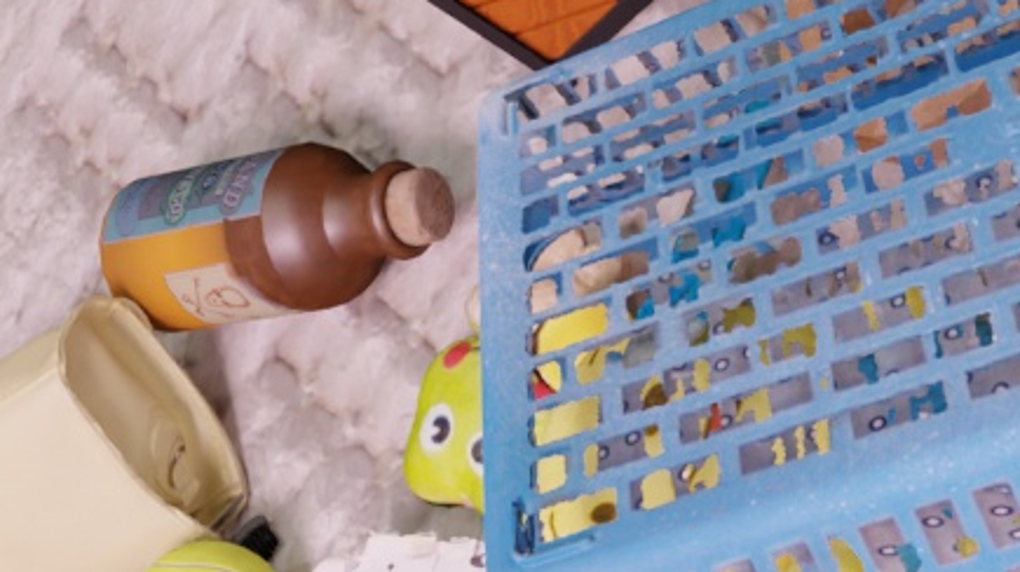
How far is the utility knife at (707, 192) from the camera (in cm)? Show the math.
Opposite edges: (697, 68), (703, 347)
Real size parallel to the image plane ~ 9.5 cm
Apparent size = sqrt((703 - 697)**2 + (347 - 68)**2) = 279 px
Focal length ~ 2150 px
Distance from the camera = focal length * real size / apparent size = 2150 * 9.5 / 279 = 73.2 cm
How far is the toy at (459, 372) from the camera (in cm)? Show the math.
Opposite edges: (553, 241), (551, 541)
Real size parallel to the image plane ~ 11.0 cm
Apparent size = sqrt((553 - 551)**2 + (541 - 241)**2) = 300 px
Distance from the camera = focal length * real size / apparent size = 2150 * 11.0 / 300 = 78.8 cm
